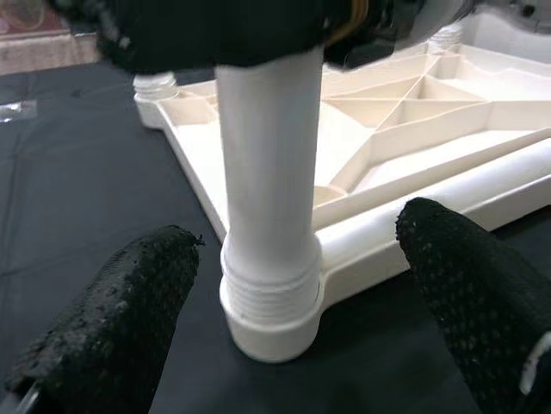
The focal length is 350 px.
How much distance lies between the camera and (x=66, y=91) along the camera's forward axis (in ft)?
1.810

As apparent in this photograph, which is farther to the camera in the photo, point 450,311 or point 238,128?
point 238,128

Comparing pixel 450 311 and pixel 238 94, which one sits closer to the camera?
pixel 450 311

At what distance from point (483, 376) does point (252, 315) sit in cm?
12.2

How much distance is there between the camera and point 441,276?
78 millimetres

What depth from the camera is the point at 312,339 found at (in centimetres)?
19.8

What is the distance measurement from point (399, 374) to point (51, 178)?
36.3cm

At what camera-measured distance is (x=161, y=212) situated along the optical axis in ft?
1.017

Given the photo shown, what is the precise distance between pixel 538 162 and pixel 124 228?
0.319 metres

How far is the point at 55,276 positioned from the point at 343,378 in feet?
0.707

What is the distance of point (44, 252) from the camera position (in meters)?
0.275

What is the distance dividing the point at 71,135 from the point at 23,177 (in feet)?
0.294

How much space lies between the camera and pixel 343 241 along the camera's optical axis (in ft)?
0.645

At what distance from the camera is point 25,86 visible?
58.3cm

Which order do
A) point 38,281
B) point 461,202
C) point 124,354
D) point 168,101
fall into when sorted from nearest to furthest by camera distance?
point 124,354 < point 461,202 < point 38,281 < point 168,101

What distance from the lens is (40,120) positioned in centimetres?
46.8

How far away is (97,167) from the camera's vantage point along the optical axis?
1.216 feet

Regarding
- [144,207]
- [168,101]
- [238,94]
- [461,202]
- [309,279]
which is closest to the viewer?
[238,94]

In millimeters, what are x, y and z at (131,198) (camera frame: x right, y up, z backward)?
(-139, 8, -327)

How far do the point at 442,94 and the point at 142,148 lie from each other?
36.8 centimetres

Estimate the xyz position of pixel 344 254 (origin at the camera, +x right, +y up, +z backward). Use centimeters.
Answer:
(3.6, -2.6, -19.4)

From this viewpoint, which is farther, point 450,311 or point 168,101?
point 168,101

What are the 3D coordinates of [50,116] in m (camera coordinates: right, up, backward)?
(-0.316, 0.126, -0.477)
